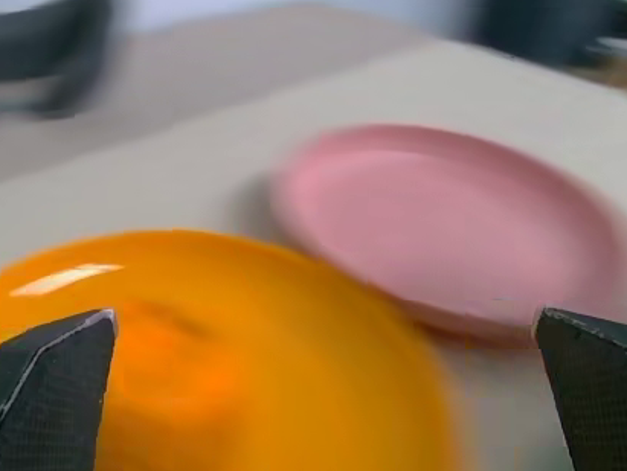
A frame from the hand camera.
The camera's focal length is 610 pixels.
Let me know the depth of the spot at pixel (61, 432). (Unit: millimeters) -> 73 mm.
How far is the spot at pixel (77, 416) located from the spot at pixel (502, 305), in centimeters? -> 25.1 cm.
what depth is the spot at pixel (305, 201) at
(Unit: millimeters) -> 341 mm.
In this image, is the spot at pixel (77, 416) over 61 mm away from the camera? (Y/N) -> Y.
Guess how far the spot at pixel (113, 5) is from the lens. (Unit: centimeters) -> 42.9 cm.
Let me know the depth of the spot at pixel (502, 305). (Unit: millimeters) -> 297 mm.
